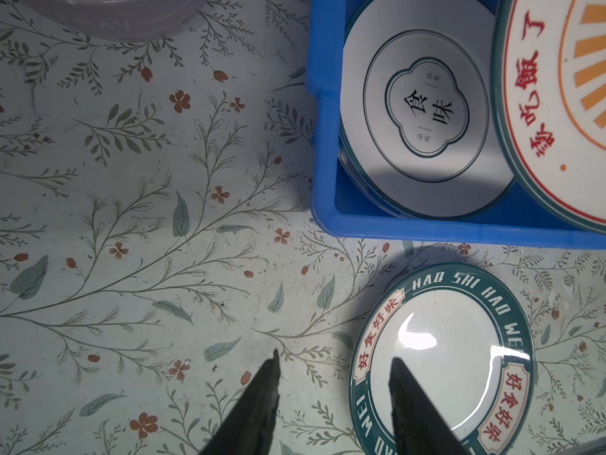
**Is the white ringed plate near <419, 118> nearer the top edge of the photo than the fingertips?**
yes

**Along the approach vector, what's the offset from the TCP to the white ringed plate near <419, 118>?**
192 mm

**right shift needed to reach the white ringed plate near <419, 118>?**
yes

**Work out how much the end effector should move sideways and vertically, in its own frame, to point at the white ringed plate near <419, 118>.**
85 mm right and 66 mm up

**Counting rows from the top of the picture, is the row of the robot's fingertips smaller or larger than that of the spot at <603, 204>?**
larger

